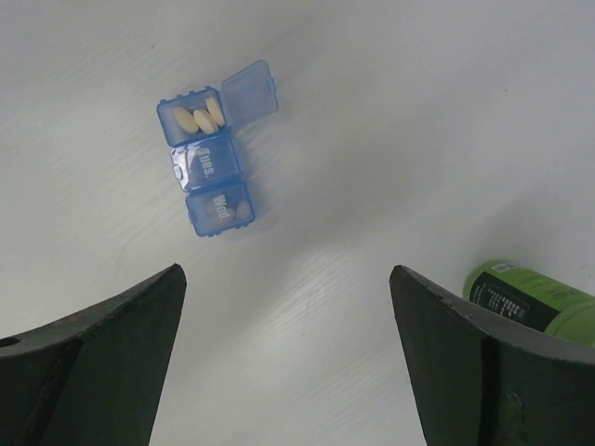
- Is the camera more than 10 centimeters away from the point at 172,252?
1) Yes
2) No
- 1)
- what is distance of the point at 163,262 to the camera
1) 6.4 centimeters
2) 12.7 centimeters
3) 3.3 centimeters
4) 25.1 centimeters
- 4)
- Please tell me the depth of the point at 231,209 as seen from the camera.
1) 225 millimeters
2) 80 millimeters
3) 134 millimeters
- 1)
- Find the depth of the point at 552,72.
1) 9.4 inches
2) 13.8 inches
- 1)
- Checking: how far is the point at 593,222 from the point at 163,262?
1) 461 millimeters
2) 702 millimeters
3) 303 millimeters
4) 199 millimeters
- 3)
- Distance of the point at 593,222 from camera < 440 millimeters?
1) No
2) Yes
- 2)
